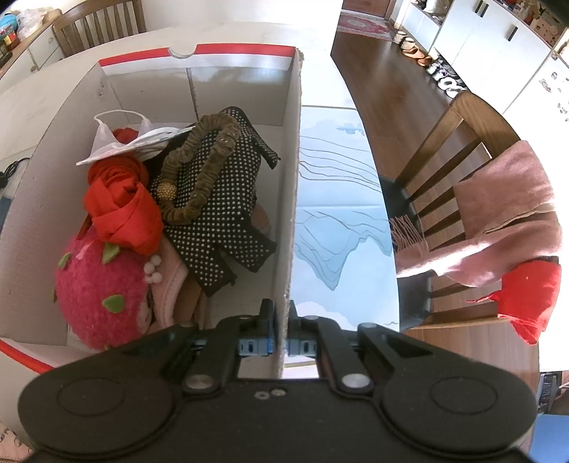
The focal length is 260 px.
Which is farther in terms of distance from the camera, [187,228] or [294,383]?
[187,228]

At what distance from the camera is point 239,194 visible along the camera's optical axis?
16.0cm

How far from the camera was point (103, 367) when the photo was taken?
5.4 centimetres

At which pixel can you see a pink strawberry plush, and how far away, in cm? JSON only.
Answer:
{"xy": [96, 296], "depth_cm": 12.5}

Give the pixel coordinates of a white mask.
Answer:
[121, 142]

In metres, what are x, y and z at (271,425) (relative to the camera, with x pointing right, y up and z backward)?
(-0.003, -0.038, -0.044)

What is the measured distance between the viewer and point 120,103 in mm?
227

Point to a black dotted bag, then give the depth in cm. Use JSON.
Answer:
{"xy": [217, 207], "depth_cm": 15.8}

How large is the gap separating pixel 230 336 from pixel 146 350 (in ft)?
0.10

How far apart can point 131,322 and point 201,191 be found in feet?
0.30

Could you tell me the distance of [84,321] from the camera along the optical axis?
12.2cm

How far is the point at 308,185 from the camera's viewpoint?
289mm

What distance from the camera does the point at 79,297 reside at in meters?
0.12

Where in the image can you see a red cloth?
[125,207]

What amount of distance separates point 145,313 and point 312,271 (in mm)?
157

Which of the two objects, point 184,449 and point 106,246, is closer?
point 184,449

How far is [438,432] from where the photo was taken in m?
0.04

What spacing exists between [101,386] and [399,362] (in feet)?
0.26

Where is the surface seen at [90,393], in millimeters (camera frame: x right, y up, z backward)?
(-48, -38, -43)

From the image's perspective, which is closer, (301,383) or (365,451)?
(365,451)

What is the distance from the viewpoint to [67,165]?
15.8 cm
